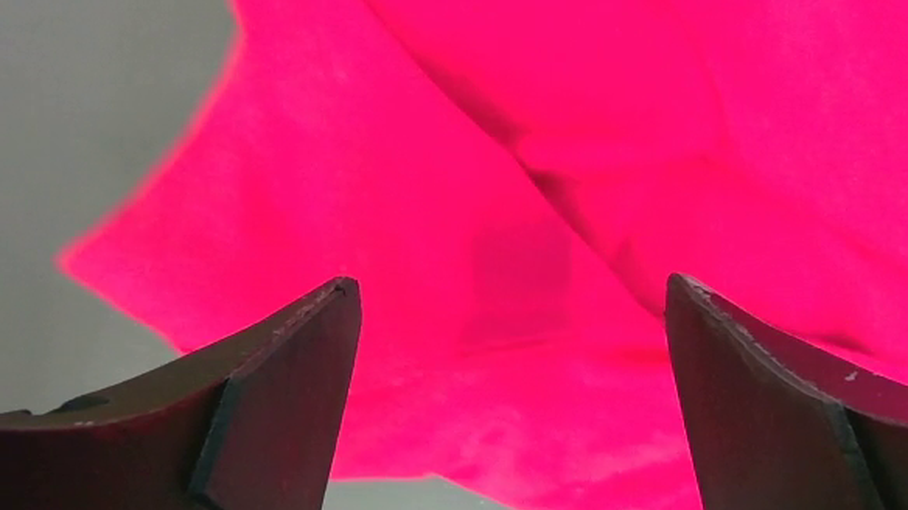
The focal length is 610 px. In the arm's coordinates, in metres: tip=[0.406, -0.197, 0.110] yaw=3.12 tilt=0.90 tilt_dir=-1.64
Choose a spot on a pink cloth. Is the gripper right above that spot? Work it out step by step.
Pink cloth: at (544, 75)
Where the gripper would land: (501, 271)
Offset right in the picture ≈ 0.016 m
Offset up in the picture ≈ 0.071 m
Picture right, in the arm's axes = (cos(yaw), sin(yaw)) = (cos(3.12), sin(3.12)) = (-1.000, 0.022)
Picture up, in the arm's axes = (-sin(yaw), cos(yaw)) = (-0.022, -1.000)
Move = offset right * picture right + offset up * picture up = 0.016 * (-1.000, 0.022) + 0.071 * (-0.022, -1.000) = (-0.018, -0.071) m
New position = tip + move = (0.406, -0.197) + (-0.018, -0.071) = (0.388, -0.268) m
Distance to move = sqrt((-0.018)^2 + (-0.071)^2) = 0.073 m
Lined up (within 0.02 m)? 0.073 >= 0.02, so no
